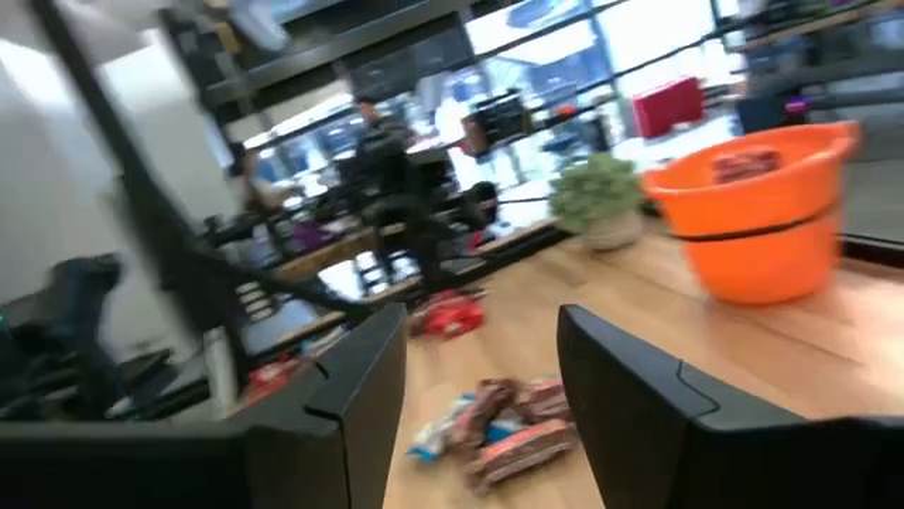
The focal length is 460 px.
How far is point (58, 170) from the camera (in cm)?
336.7
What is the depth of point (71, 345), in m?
0.725
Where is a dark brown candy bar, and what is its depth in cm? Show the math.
Pixel: (547, 439)
Edges: (512, 435), (527, 467)
Size in the image = sqrt((527 - 512)^2 + (467 - 435)^2) = 35 px
Real size: about 2.6 cm
Depth = focal length * real size / size in the image = 460 * 2.6 / 35 = 34.2 cm
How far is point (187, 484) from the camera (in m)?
0.034
